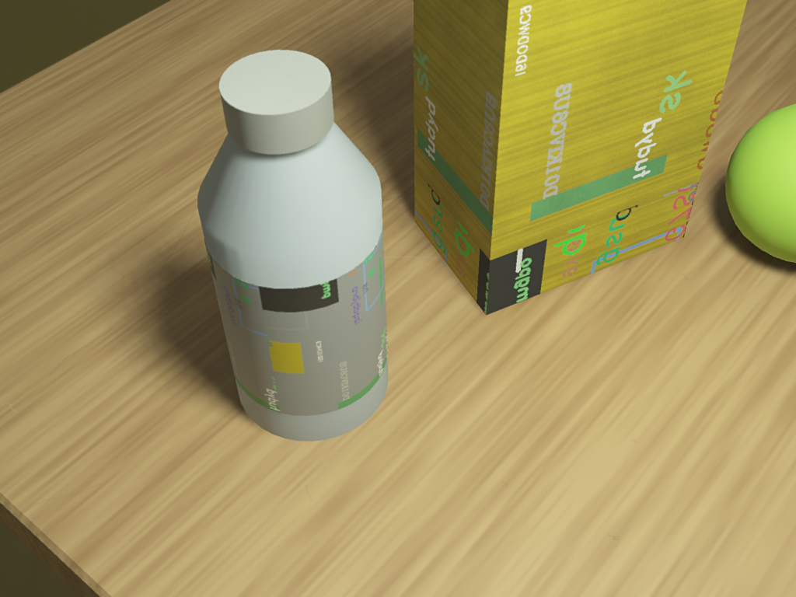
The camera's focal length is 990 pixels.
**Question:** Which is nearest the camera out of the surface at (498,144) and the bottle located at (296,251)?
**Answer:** the bottle located at (296,251)

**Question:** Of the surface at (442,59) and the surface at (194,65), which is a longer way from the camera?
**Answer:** the surface at (194,65)

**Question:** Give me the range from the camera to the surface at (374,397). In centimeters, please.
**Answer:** 34.4 cm

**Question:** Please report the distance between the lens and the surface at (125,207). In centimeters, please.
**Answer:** 42.7 cm

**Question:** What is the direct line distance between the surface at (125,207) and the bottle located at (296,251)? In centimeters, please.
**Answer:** 17.7 cm

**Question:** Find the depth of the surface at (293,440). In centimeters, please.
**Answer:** 34.3 cm

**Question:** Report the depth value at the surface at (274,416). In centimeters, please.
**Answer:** 33.5 cm

